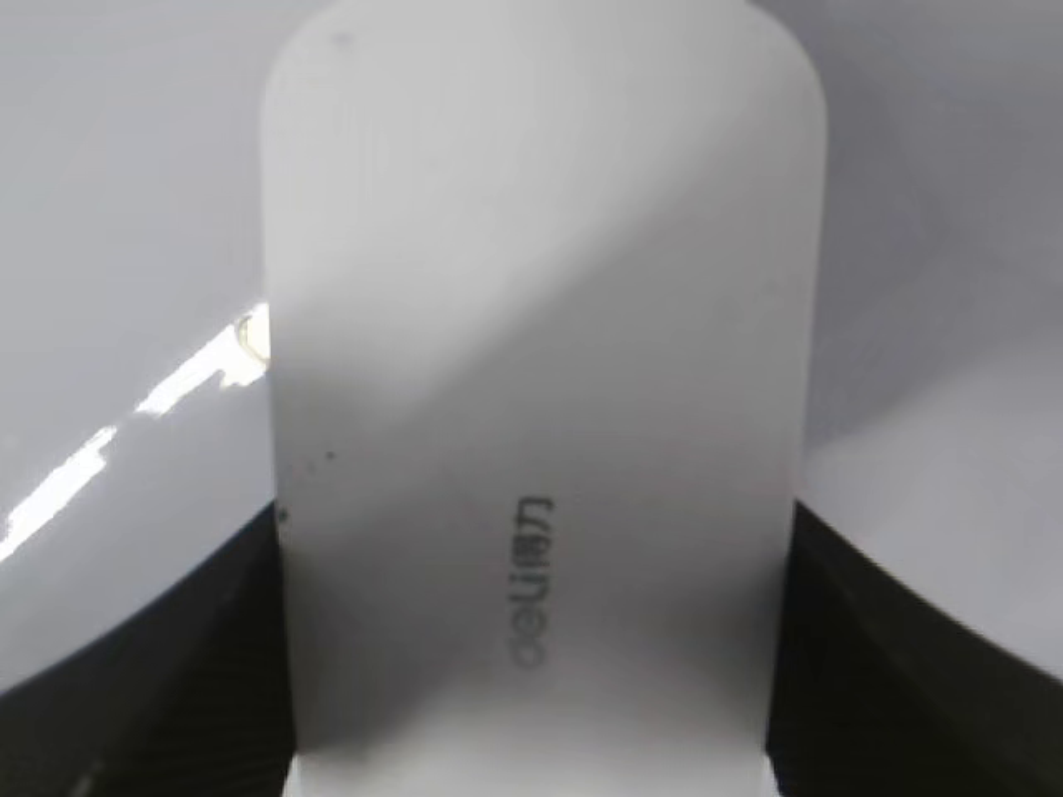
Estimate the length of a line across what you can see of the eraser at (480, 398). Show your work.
Real size ≈ 6.1 cm
Edge pixels: (273, 398), (804, 398)
Size in pixels = 804 - 273 = 531 px
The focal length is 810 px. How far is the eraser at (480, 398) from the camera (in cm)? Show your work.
Depth = focal length × real size / size in pixels = 810 × 6.1 / 531 = 9.3 cm
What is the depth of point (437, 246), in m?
0.088
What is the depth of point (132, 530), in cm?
17.7
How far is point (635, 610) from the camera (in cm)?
9.7
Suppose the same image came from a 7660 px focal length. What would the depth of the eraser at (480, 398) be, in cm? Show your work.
Depth = focal length × real size / size in pixels = 7660 × 6.1 / 531 = 88.0 cm
